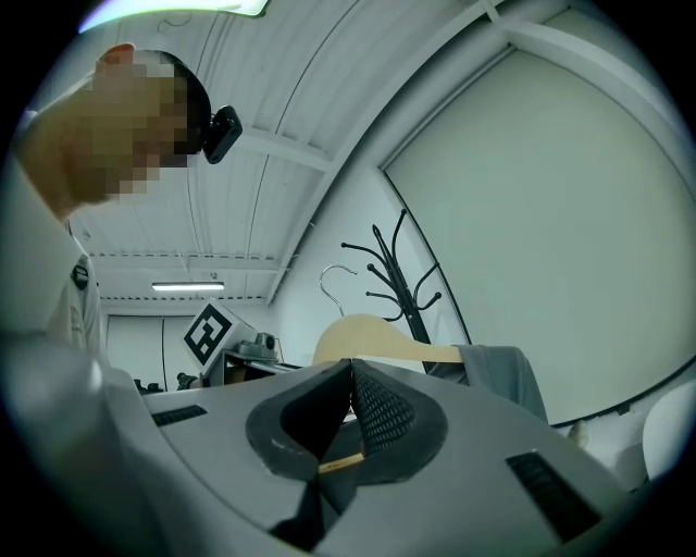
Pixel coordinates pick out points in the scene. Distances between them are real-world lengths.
[INFO] line length pixel column 270, row 162 to pixel column 332, row 159: 0.61 m.
[INFO] camera range to pixel column 270, row 162: 1.31 m.
[INFO] distance from pixel column 336, row 247 to pixel column 260, row 250: 1.61 m.
